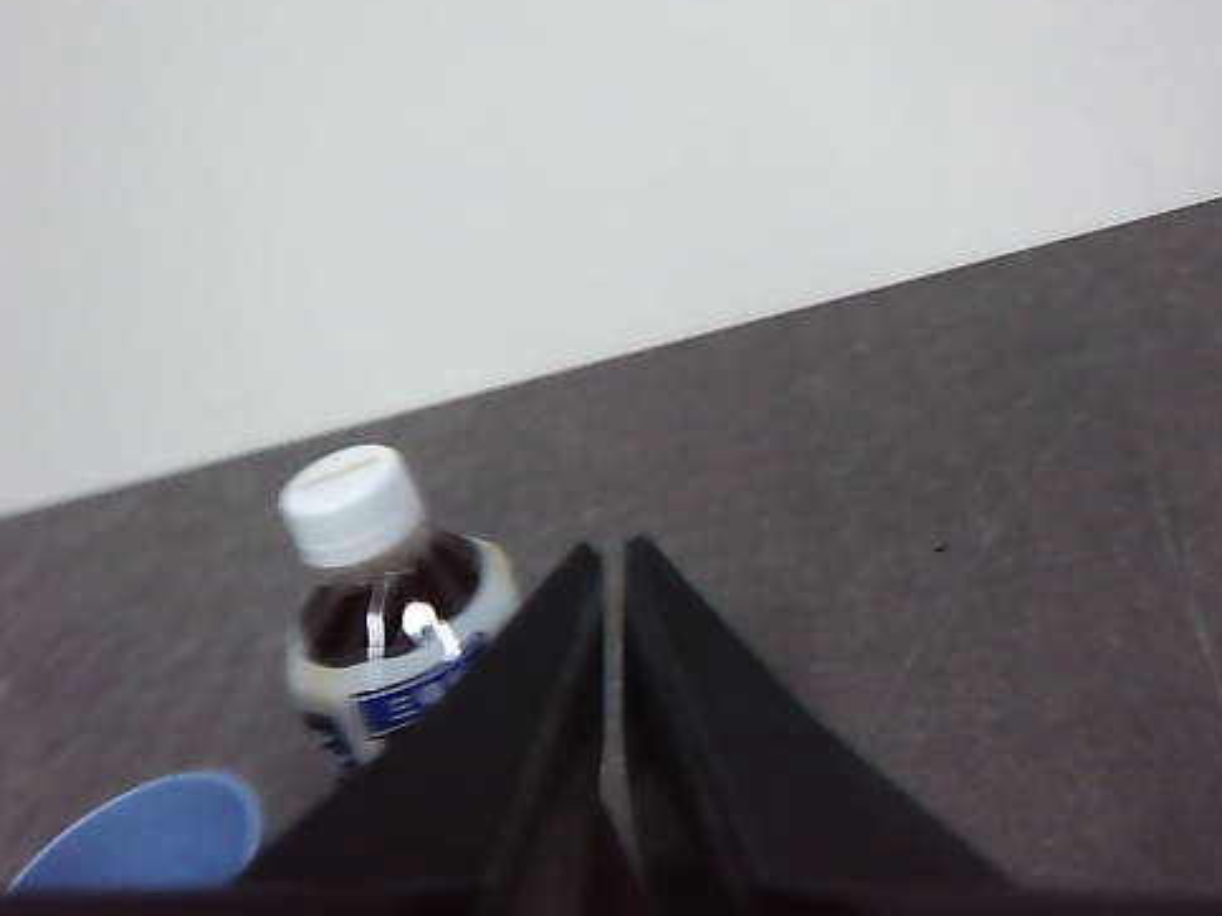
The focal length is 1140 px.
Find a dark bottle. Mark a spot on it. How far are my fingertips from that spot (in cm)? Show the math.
Where the fingertips would meet: at (616, 579), depth ≈ 12.3 cm
Dark bottle: at (380, 616), depth ≈ 26.8 cm
Ahead = object depth − fingertip depth = 26.8 − 12.3 = 14.5 cm
Right of the fingertips ≈ -5.4 cm
Down from the fingertips ≈ 4.3 cm
Distance = √(ahead² + right² + down²) = √(14.5² + (-5.4)² + 4.3²) = 16.1 cm
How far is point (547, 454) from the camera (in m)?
0.698
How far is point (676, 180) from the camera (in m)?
0.731
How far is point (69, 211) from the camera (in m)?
0.740
